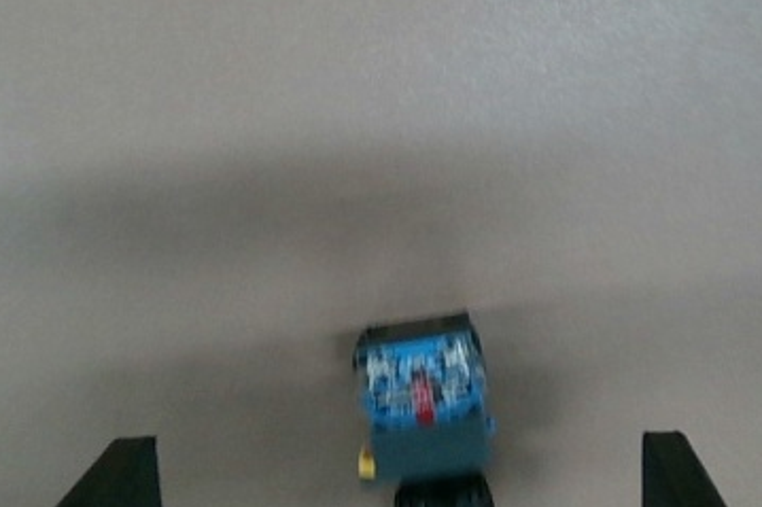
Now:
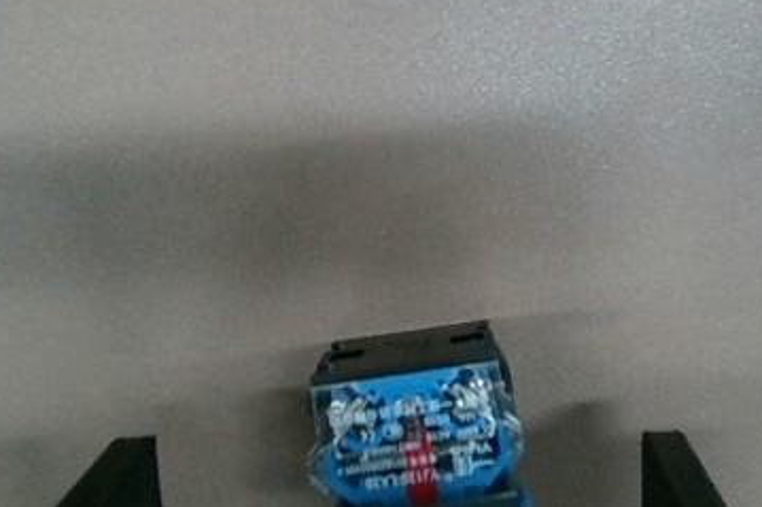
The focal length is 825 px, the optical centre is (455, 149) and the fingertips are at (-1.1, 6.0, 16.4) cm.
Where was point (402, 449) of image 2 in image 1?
[412, 391]
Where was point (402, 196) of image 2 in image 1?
[402, 203]
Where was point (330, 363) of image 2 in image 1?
[366, 335]
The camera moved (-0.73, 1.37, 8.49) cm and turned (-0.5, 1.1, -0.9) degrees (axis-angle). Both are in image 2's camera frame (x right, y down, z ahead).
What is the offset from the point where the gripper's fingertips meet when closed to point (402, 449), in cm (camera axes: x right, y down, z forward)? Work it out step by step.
In image 1: (412, 391)
Lens distortion: small
With the camera's turn undone = (412, 391) rotated by (0.5, -1.1, 0.9) degrees = (392, 383)
Shift in y = 383 - 449 = -66 px
Pixels from centre = 383 - 149 = 234 px
Depth = (focal length * move down - pixels from centre * move ahead) / shift = (825 * 1.37 - 234 * 8.49) / (-66) = (1130.25 - 1986.66) / (-66) = -856.41 / (-66) = 13.0 cm
Right of the camera = (x - centre x) * depth / focal length = (402 - 455) * 13.0 / 825 = -0.8 cm
Down from the camera = (y - centre y) * depth / focal length = (449 - 149) * 13.0 / 825 = 4.7 cm
Offset = (right, down, depth) - fingertips = (-0.8, 4.7, 13.0) - (-1.1, 6.0, 16.4) = (0.3, -1.3, -3.4) cm
Between the fingers? maybe
